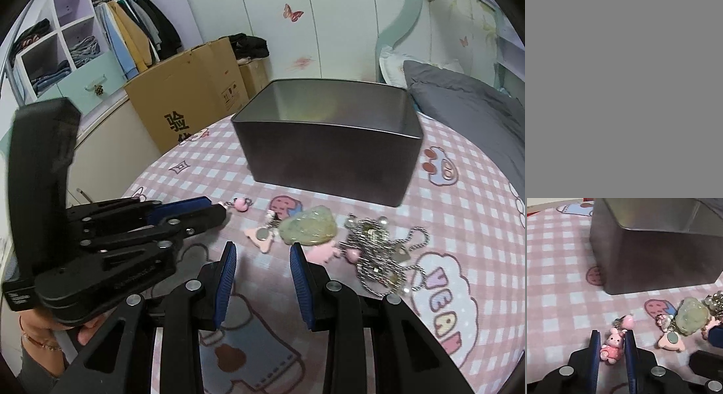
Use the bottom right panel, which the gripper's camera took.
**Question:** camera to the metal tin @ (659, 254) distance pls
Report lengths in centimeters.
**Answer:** about 14.2 centimeters

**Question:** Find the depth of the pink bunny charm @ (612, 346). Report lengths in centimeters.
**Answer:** about 12.8 centimeters

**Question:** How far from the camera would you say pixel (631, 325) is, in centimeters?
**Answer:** about 14.3 centimeters

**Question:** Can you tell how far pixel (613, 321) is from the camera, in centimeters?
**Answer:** about 14.7 centimeters

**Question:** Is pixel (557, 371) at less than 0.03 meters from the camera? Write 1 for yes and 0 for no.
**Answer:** 0

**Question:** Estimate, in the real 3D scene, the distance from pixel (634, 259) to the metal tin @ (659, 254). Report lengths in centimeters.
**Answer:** about 2.1 centimeters

